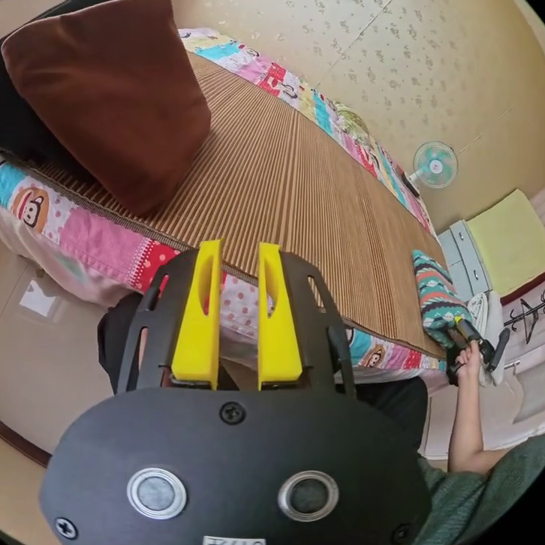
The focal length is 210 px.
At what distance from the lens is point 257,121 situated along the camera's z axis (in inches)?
26.15

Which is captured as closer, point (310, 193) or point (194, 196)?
point (194, 196)

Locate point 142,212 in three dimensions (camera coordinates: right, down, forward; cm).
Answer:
(-22.9, -10.2, 31.6)

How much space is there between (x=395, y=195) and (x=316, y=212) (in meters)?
1.104

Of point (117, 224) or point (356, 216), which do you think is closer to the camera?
point (117, 224)

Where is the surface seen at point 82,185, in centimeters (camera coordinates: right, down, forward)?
(-33.3, -14.7, 25.4)

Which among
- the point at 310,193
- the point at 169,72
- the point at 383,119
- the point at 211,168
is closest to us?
the point at 169,72

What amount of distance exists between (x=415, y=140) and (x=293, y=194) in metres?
2.212

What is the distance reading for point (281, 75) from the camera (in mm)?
1203

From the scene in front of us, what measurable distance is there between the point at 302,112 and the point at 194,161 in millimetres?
939

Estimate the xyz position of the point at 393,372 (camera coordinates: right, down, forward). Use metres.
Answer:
(0.426, 0.351, 0.637)

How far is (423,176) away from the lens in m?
1.723

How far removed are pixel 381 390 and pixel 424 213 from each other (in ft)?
5.757

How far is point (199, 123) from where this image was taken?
400mm

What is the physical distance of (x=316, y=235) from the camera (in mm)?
583

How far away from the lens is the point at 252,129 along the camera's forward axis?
2.034 ft

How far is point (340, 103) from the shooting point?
1535 mm

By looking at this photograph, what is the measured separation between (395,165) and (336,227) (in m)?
1.947

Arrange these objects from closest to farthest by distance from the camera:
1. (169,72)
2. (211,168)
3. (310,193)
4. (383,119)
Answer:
(169,72) → (211,168) → (310,193) → (383,119)

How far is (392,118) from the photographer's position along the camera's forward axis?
159.5cm

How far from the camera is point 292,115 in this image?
34.66 inches

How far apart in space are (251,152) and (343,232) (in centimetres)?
39.0

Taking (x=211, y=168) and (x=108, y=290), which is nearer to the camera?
(x=108, y=290)
